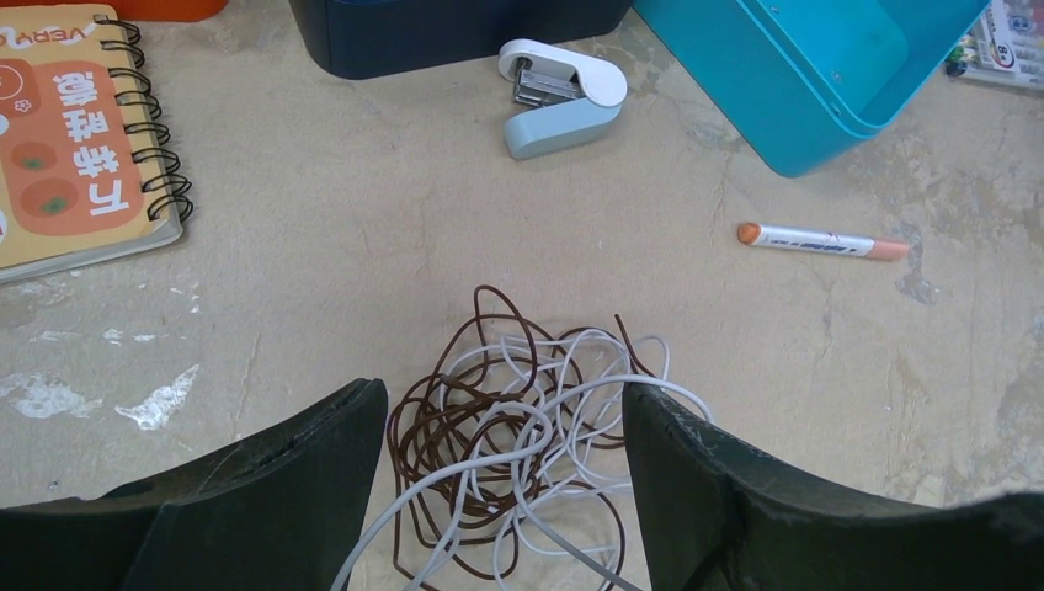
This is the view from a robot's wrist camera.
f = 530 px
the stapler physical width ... 58 millimeters
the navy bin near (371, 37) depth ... 233 millimeters
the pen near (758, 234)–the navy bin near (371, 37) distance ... 226 millimeters
